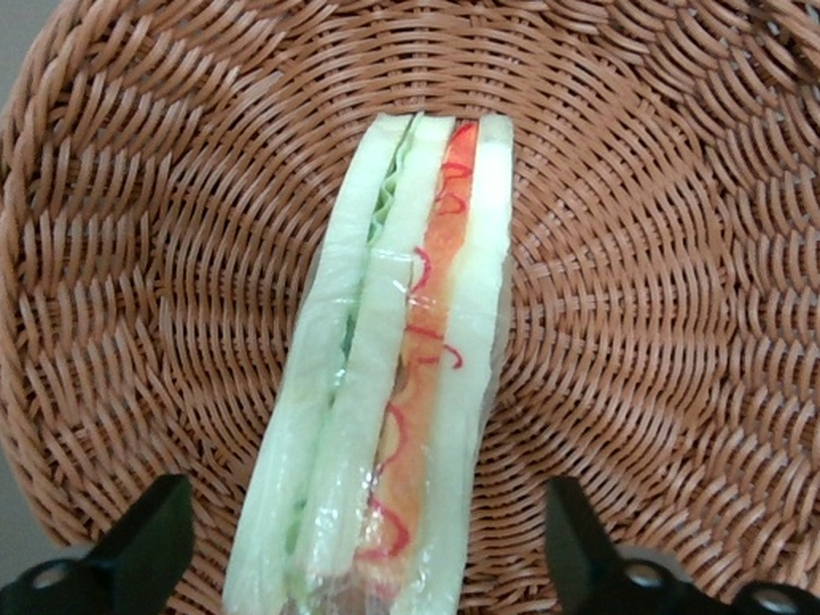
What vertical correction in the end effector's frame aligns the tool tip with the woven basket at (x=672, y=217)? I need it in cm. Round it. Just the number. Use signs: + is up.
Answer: 7
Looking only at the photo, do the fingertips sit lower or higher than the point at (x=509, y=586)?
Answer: higher
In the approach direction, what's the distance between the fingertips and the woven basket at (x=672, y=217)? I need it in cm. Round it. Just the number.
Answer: 6
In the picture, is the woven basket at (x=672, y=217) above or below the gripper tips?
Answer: above
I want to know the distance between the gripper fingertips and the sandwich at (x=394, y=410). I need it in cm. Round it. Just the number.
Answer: 4
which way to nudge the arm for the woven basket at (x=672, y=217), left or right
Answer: right
